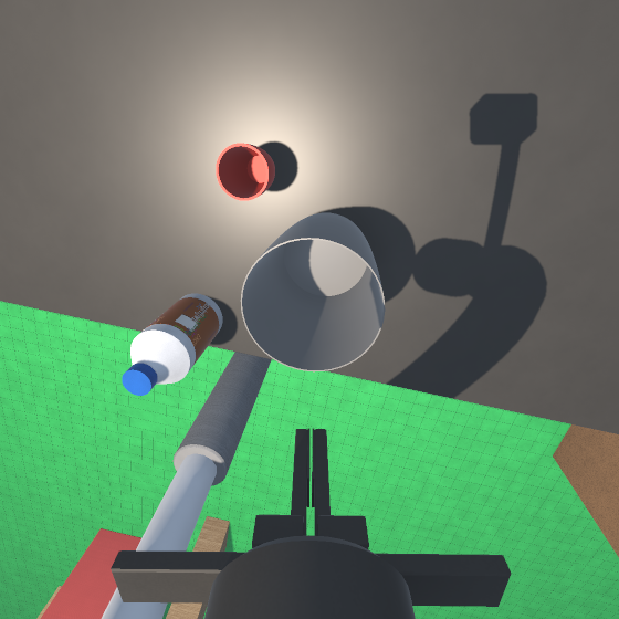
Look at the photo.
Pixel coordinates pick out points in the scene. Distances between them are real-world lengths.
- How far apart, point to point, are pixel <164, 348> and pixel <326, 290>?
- ~20.3 cm
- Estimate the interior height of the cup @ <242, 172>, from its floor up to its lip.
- ~7.3 cm
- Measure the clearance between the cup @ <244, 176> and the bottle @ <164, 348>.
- ~15.4 cm
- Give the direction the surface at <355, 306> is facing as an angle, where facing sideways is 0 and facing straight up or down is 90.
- ~3°
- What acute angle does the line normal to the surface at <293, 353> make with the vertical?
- ~90°
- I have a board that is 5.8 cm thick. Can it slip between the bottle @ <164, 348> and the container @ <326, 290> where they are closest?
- yes
